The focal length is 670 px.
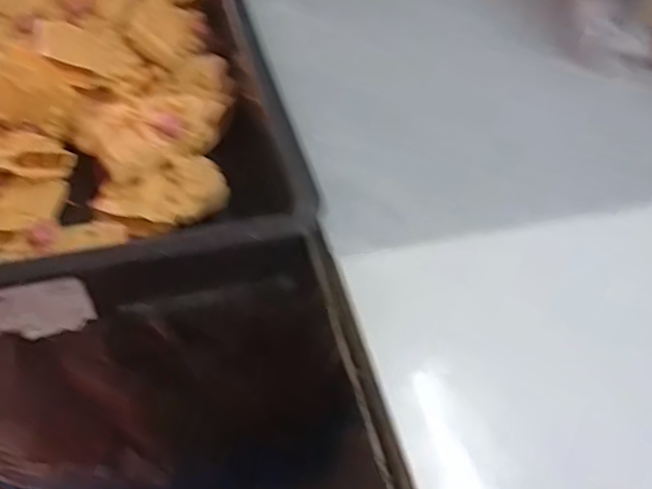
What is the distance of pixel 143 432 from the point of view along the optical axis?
0.602m

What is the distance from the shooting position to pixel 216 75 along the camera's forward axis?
58.6 cm

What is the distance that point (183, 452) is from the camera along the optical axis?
0.672m

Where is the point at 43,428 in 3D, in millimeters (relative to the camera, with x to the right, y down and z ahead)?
(-256, 168, 589)

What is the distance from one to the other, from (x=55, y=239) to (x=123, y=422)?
19.9cm

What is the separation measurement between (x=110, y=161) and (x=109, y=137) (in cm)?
1.9

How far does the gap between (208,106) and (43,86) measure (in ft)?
0.454

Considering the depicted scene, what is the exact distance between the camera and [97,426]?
59.2cm

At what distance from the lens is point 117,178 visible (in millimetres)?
504

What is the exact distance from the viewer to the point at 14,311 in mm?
431

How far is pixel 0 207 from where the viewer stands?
48.9 cm

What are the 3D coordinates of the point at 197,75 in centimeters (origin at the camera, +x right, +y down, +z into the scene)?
(-11.5, -15.1, 57.9)

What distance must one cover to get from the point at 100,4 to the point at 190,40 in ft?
0.313

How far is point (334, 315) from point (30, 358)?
0.867 ft

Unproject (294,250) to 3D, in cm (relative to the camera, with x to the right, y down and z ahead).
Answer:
(-2.4, 0.4, 48.7)

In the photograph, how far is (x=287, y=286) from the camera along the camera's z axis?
492mm

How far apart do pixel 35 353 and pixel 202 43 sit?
31.6 cm

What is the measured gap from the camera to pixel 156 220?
0.488 m
